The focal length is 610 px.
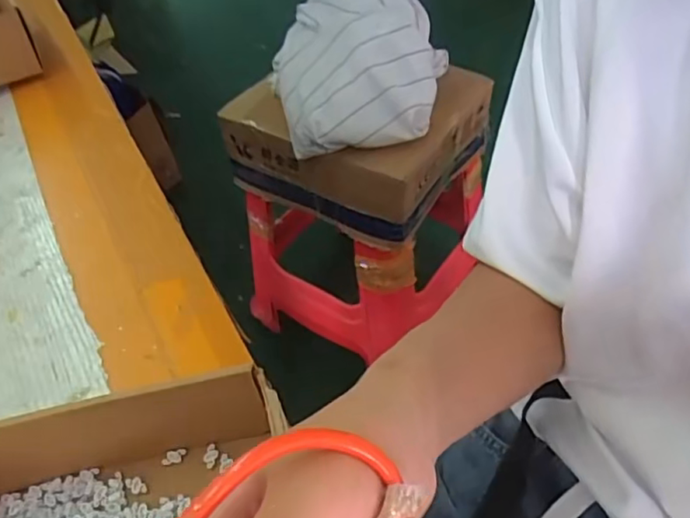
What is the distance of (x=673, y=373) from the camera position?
0.316m

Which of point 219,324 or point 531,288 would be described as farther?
point 219,324

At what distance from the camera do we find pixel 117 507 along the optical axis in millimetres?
345

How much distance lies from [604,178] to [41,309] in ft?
1.261

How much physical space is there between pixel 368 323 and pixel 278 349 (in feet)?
1.359

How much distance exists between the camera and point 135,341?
0.425 m

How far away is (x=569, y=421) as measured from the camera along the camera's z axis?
42.2 centimetres

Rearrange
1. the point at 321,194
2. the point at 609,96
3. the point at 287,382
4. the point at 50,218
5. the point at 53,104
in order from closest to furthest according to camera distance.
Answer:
the point at 609,96, the point at 50,218, the point at 53,104, the point at 321,194, the point at 287,382

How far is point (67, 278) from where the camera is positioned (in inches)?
18.27

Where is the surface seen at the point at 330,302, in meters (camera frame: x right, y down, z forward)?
(-0.025, 0.077, 1.072)

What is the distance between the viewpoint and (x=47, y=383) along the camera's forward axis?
1.340ft

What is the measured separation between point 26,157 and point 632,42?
1.702 feet

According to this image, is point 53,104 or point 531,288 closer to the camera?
point 531,288

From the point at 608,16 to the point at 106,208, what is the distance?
0.404 meters

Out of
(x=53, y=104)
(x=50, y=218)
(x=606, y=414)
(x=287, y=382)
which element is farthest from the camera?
(x=287, y=382)

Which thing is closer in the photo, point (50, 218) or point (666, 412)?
point (666, 412)

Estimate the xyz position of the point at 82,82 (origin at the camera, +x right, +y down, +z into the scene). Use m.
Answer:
(-0.284, -0.192, 0.666)

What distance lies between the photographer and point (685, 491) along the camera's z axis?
33.1cm

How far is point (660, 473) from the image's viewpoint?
342 millimetres

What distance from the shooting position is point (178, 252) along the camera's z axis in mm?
471

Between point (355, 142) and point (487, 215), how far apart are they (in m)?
0.461

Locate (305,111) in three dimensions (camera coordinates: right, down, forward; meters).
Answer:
(-0.051, -0.193, 0.803)

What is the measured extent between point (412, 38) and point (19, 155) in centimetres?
49.5
